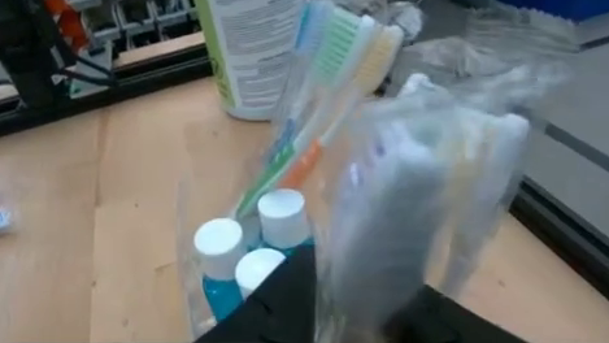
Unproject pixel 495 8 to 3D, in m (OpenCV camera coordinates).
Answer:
(1.183, -1.010, 2.682)

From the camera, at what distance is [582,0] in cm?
239.3

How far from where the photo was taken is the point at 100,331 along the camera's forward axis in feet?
0.88

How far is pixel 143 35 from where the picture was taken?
1985 millimetres

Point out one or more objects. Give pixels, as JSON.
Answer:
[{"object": "clear wrapper", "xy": [418, 173]}]

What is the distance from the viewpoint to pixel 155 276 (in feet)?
0.98

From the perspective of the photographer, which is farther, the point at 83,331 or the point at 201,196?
the point at 201,196

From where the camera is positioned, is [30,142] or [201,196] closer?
[201,196]

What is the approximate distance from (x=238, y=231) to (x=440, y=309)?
130 millimetres

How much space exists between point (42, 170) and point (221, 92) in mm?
205

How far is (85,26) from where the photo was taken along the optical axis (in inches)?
75.41

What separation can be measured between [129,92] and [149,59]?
77mm

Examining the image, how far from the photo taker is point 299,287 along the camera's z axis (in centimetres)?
7.7

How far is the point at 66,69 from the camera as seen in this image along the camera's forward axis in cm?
51.5

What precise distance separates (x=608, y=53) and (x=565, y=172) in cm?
102.4

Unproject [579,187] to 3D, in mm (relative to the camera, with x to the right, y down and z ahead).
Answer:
(939, 56, 1460)

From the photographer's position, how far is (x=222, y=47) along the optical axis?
1.320 ft

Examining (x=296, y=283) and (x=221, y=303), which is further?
(x=221, y=303)
